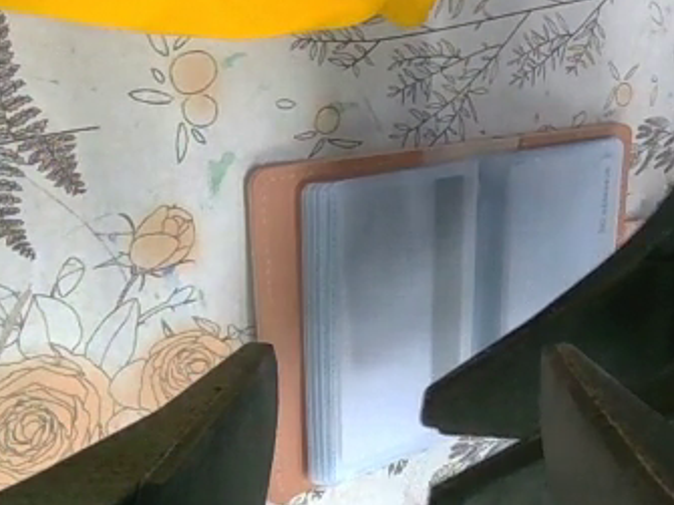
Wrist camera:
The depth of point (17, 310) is 21.6 centimetres.
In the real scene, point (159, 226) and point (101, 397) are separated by 4.7 centimetres, point to point.
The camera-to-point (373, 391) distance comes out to 27.2 centimetres.
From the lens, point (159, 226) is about 23.1 centimetres away.
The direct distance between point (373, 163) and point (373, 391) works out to 7.1 centimetres.
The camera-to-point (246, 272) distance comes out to 24.9 centimetres.
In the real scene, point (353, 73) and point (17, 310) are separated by 11.0 centimetres, point to point.
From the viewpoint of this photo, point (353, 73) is 25.1 centimetres away.
